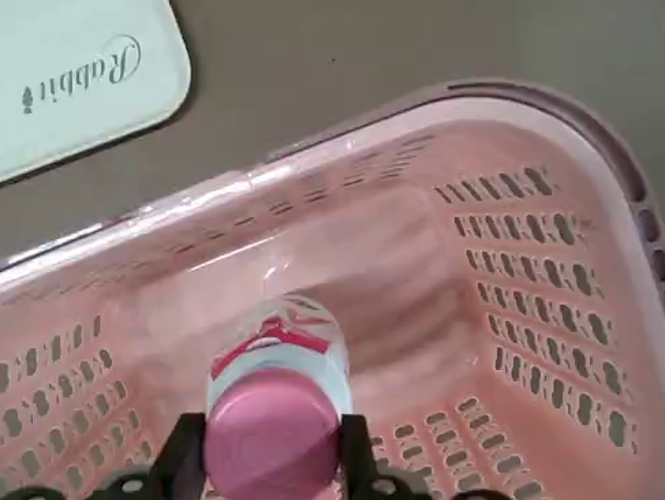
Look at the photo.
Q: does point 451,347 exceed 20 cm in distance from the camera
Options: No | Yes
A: Yes
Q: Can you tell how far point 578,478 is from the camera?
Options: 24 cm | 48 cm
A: 24 cm
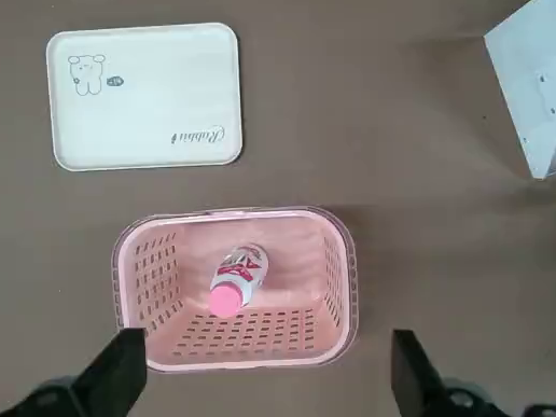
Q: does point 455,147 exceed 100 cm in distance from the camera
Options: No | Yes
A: No
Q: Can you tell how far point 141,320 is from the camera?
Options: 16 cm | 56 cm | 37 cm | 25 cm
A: 56 cm
